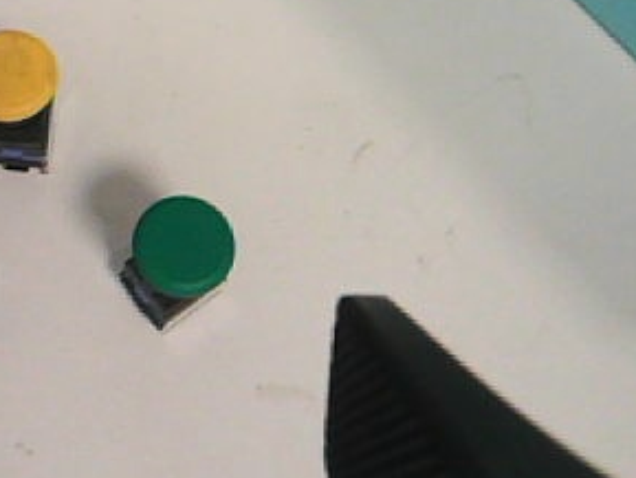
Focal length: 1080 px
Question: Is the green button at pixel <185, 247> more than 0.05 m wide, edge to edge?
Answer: no

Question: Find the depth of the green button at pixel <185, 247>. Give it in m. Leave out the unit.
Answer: 0.399

